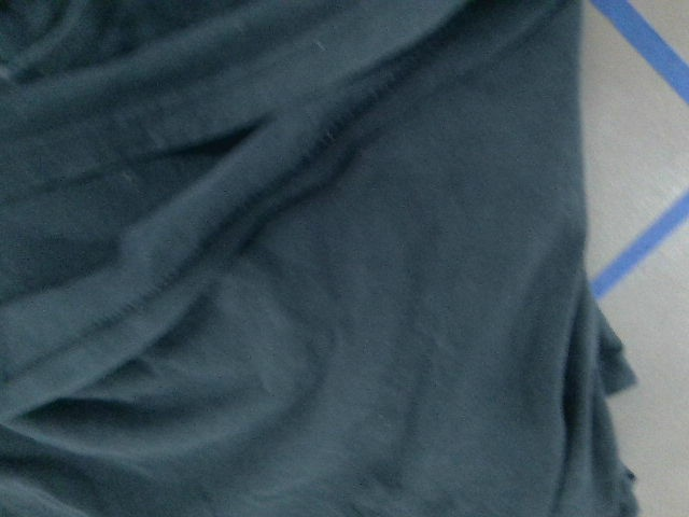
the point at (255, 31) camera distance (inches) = 8.1
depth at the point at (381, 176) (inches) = 8.9
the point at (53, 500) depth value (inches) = 10.5
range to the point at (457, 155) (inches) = 8.8
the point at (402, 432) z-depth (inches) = 9.7
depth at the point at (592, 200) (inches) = 9.1
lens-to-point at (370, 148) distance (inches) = 8.8
